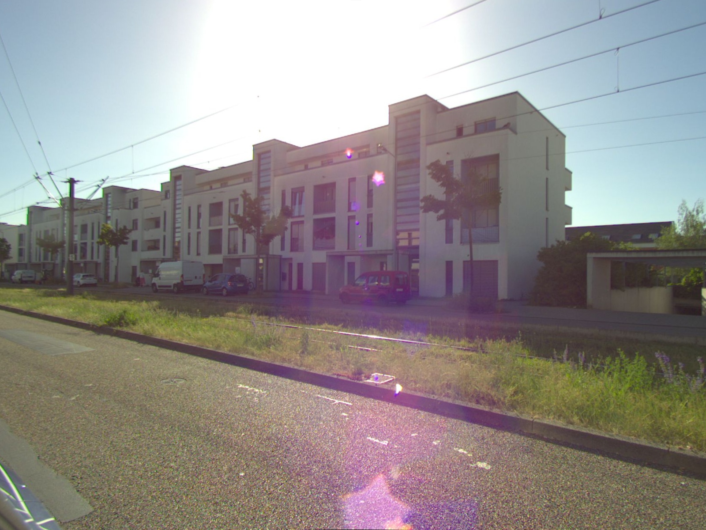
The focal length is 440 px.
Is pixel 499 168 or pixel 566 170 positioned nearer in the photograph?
pixel 499 168

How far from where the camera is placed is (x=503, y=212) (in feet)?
83.7

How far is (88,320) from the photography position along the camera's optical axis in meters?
12.0

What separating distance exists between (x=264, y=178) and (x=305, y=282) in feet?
35.1

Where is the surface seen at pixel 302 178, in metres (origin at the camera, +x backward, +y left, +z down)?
(-36.78, 4.17, -6.99)

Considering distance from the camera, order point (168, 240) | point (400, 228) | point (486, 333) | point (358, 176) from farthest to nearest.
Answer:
point (168, 240)
point (358, 176)
point (400, 228)
point (486, 333)

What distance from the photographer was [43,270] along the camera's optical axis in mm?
68064

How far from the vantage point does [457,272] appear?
27361mm

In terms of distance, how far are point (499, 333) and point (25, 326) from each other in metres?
12.9

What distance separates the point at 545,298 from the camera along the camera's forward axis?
21.7 meters

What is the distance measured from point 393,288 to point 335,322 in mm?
7918

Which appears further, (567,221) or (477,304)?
(567,221)

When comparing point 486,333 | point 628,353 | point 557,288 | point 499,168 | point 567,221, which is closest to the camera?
point 628,353

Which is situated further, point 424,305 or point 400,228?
point 400,228

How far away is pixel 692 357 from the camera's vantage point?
7381mm

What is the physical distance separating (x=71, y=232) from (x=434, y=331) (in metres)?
73.9

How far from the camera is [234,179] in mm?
46640

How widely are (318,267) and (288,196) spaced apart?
6954 millimetres

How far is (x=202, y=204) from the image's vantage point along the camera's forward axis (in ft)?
153

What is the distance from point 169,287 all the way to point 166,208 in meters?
20.3

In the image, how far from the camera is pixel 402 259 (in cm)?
2690

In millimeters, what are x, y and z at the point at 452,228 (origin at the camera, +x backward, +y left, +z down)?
(-27871, -6299, -2238)

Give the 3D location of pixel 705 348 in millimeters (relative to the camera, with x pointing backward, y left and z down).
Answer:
(-9420, -7627, 1748)
